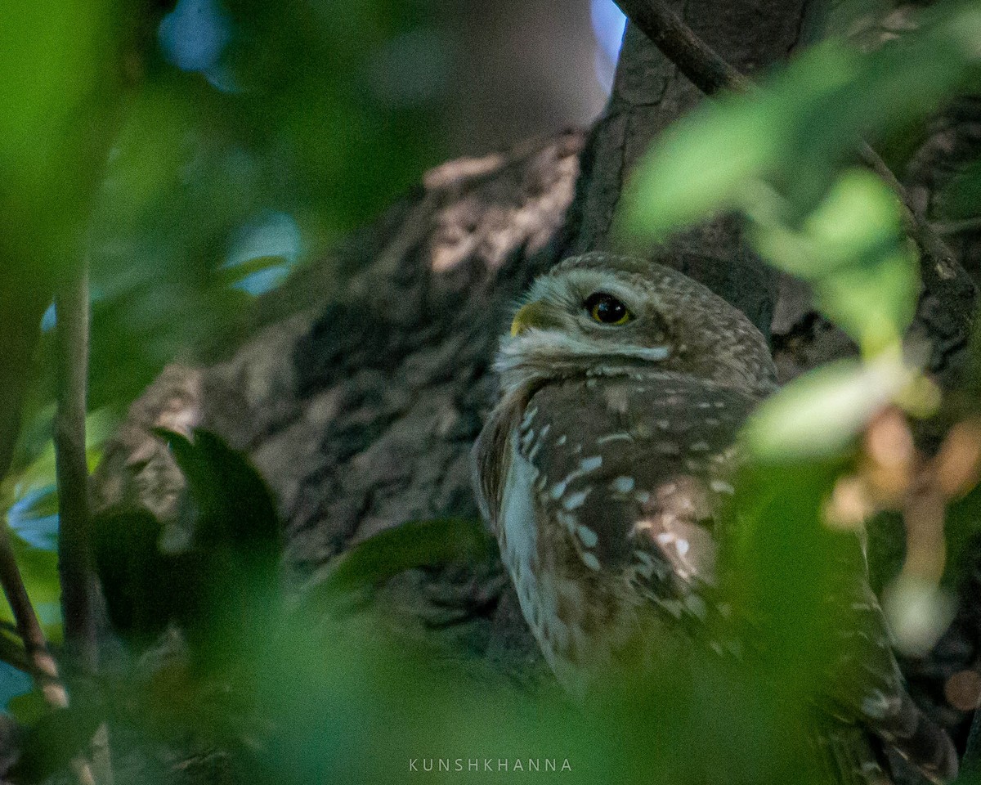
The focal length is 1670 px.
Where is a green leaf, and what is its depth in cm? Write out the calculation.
Position in the image: (824, 409)
Edge pixels: (747, 446), (911, 368)
Span in the image = √((911 - 747)² + (446 - 368)²) = 182 px
Real span ≈ 3.7 cm
Distance = focal length · real span / span in the image = 1670 · 3.7 / 182 = 34.0 cm
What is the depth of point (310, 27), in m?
0.443
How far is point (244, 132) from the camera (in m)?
0.454
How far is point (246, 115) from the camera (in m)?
0.445
